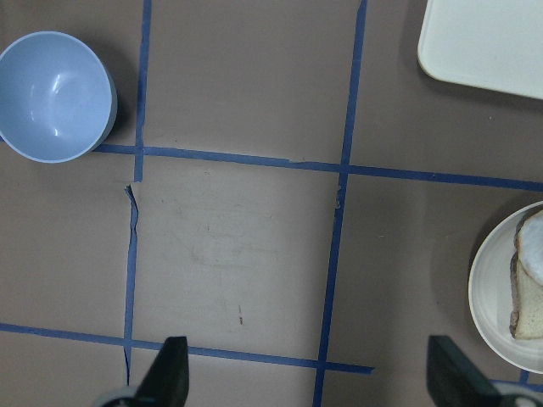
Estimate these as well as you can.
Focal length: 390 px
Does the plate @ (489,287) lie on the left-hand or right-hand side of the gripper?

The plate @ (489,287)? right.

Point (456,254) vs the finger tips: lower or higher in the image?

In the image, point (456,254) appears higher than the finger tips.

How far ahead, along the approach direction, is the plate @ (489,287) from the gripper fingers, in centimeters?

I'd say 28.7 cm.

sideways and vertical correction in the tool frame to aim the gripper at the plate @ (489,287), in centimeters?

Go 23.3 cm to the right and 7.0 cm down.

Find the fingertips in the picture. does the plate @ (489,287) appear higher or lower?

The plate @ (489,287) is higher in the picture.

